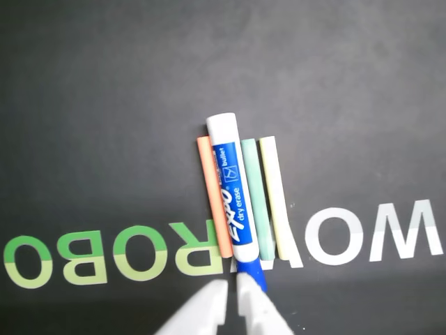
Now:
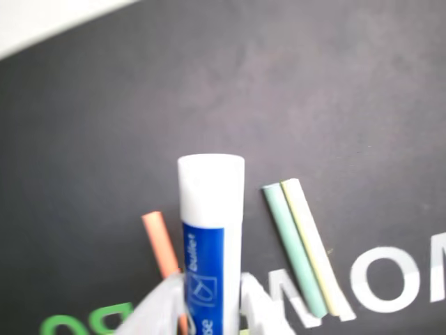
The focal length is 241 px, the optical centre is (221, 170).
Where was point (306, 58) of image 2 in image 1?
[301, 28]
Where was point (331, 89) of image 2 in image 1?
[317, 61]
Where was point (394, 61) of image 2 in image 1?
[373, 47]
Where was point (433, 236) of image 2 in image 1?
[380, 205]
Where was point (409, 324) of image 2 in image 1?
[348, 279]
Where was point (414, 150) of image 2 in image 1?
[376, 127]
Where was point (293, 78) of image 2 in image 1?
[287, 44]
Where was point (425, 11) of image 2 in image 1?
[407, 9]
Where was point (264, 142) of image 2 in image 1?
[252, 98]
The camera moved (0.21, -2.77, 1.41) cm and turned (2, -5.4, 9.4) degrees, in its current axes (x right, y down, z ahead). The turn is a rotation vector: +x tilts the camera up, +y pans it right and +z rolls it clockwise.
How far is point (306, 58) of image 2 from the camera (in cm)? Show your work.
Same point in image 1: (301, 28)
Lens distortion: small
Without the rotation = (301, 28) rotated by (-2, 5.4, -9.4) degrees = (301, 22)
Disparity in y = 22 − 58 = -36 px
Pixels from centre = 22 − 170 = -148 px
Depth = (focal length × move down − pixels from centre × move ahead) ÷ disparity = (241 × (-2.77) − (-148) × 1.41) ÷ (-36) = (-667.57 − (-208.68)) ÷ (-36) = -458.89 ÷ (-36) = 12.7 cm
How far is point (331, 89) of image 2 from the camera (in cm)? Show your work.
Same point in image 1: (317, 61)
Lens distortion: small
Without the rotation = (317, 61) rotated by (-2, 5.4, -9.4) degrees = (323, 51)
Disparity in y = 51 − 89 = -38 px
Pixels from centre = 51 − 170 = -119 px
Depth = (focal length × move down − pixels from centre × move ahead) ÷ disparity = (241 × (-2.77) − (-119) × 1.41) ÷ (-38) = (-667.57 − (-167.79)) ÷ (-38) = -499.78 ÷ (-38) = 13.2 cm
